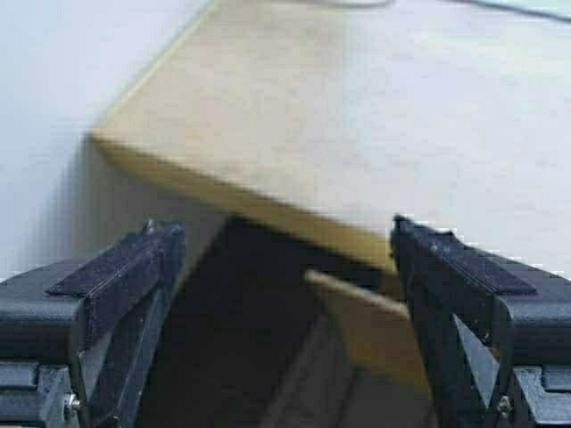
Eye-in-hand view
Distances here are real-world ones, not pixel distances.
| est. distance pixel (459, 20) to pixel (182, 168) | 48 cm |
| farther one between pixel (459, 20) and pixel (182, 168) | Pixel (459, 20) |
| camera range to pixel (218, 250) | 138 cm |
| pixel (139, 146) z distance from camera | 81 cm |
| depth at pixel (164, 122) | 83 cm |
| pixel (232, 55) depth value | 91 cm |
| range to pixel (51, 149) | 82 cm |
